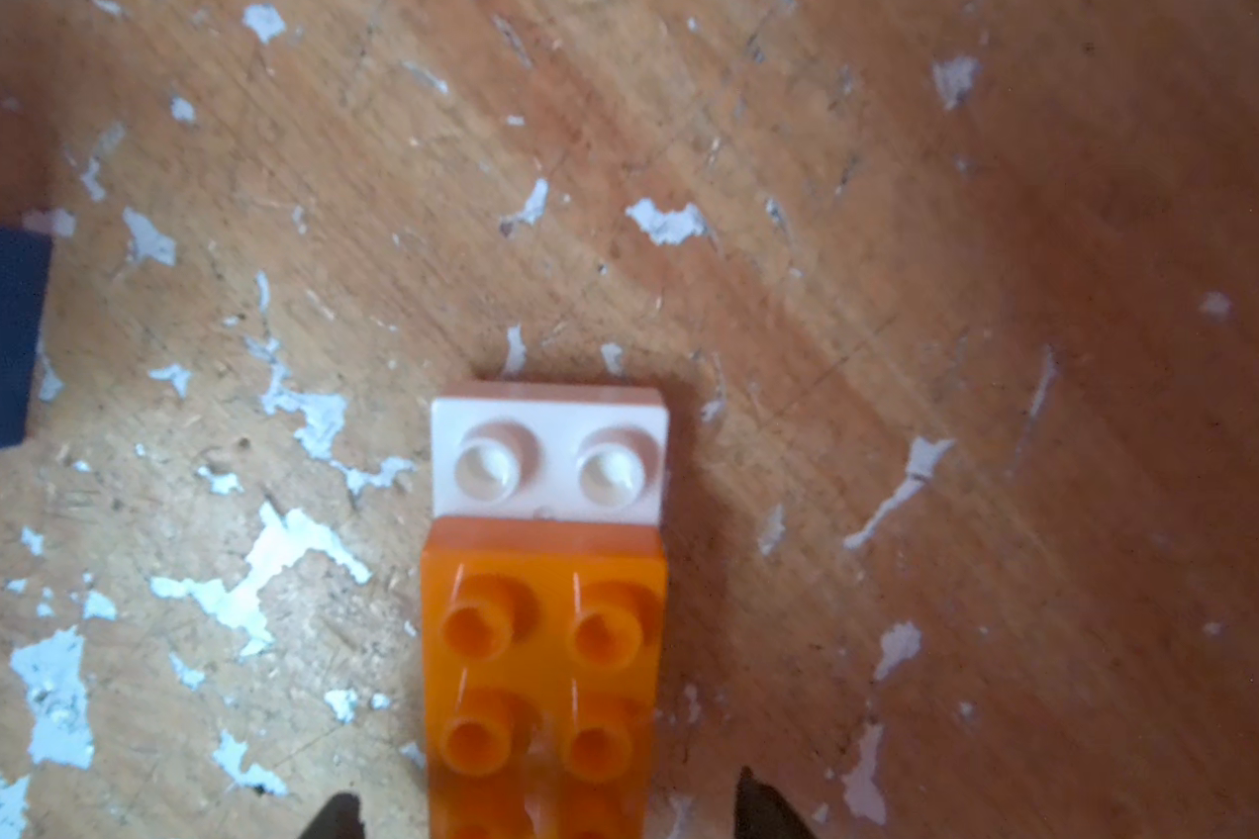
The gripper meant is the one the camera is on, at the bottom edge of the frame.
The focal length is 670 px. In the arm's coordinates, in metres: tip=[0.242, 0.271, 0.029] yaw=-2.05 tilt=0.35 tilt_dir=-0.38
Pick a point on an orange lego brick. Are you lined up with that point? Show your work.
Orange lego brick: pixel (542, 600)
Spot straight below the gripper: (556, 825)
Offset right in the picture: about -0.003 m
Offset up in the picture: about 0.034 m
Picture right, in the arm's axes = (cos(yaw), sin(yaw)) = (cos(-2.05), sin(-2.05)) = (-0.461, -0.887)
Picture up, in the arm's axes = (-sin(yaw), cos(yaw)) = (0.887, -0.461)
Move = offset right * picture right + offset up * picture up = -0.003 * (-0.461, -0.887) + 0.034 * (0.887, -0.461) = (0.032, -0.013) m
Target = tip + move = (0.242, 0.271) + (0.032, -0.013) = (0.274, 0.258) m
Distance to move = sqrt(0.032^2 + (-0.013)^2) = 0.035 m
Lined up (within 0.02 m)? 0.035 >= 0.02, so no
